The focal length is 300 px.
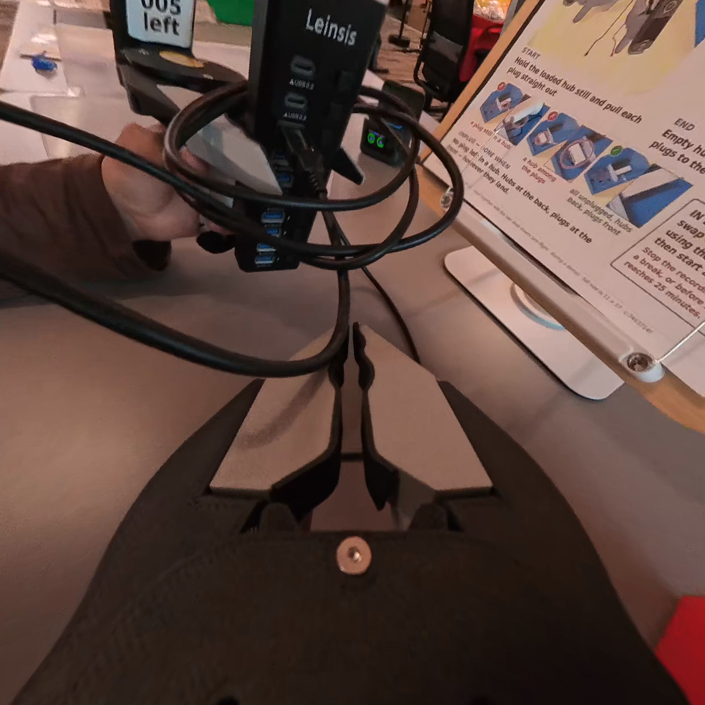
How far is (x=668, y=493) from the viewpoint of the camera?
0.781ft

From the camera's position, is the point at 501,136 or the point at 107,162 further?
the point at 501,136

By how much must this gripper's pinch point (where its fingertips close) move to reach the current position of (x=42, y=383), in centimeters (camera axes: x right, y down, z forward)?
(-21.9, 3.6, 5.7)

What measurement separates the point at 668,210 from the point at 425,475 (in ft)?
0.835

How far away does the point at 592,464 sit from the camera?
0.794ft

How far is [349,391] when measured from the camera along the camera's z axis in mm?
246

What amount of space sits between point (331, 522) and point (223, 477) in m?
0.148

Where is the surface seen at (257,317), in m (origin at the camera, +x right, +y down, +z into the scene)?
(-0.088, -0.032, 0.274)

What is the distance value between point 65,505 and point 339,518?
0.161m

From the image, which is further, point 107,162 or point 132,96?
point 107,162

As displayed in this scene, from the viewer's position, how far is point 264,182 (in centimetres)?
14.8

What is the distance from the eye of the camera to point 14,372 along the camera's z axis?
0.690ft

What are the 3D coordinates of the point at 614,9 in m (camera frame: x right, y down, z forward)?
(0.183, -0.239, 0.207)

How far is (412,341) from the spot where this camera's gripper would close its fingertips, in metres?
0.141

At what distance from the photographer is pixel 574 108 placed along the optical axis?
0.222 metres

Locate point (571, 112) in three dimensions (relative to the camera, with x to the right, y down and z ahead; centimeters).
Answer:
(16.5, -18.1, 22.3)

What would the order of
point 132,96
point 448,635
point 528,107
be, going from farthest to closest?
point 528,107 → point 132,96 → point 448,635

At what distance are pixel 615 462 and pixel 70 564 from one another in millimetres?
381

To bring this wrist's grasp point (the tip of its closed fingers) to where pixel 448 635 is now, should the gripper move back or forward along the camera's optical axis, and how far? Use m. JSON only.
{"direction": "back", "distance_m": 0.111}

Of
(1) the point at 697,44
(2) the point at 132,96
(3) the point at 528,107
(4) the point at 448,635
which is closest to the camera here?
(4) the point at 448,635

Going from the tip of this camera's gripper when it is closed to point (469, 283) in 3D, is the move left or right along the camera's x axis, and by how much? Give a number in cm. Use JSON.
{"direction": "right", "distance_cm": 13.9}

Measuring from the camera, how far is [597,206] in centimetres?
21.3

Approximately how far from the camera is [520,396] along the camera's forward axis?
271mm

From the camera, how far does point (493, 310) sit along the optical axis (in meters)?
0.327

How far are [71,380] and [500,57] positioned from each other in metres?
0.431

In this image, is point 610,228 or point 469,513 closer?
point 469,513

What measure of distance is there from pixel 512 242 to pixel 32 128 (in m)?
0.285
